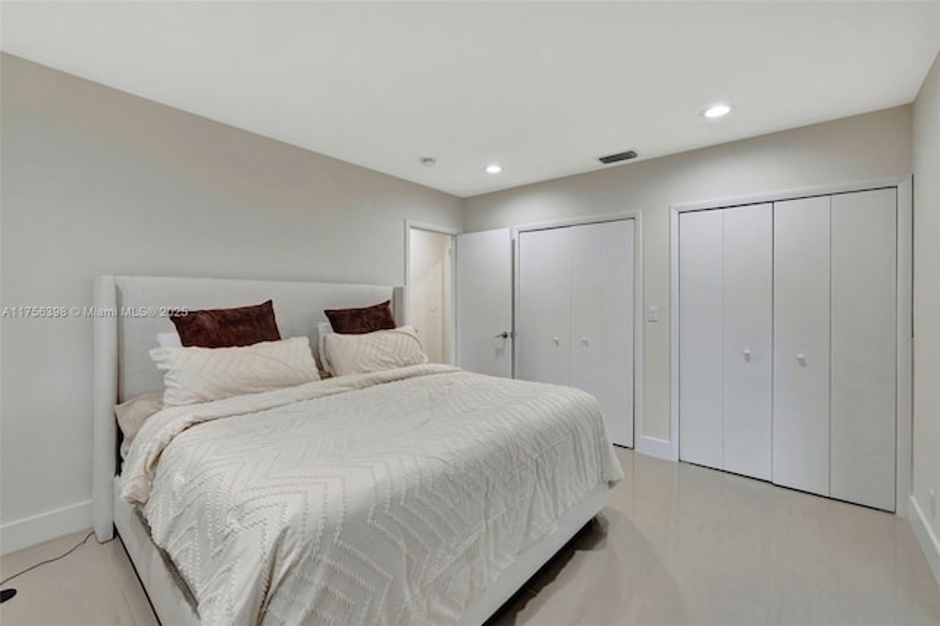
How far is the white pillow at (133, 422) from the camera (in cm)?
203.7
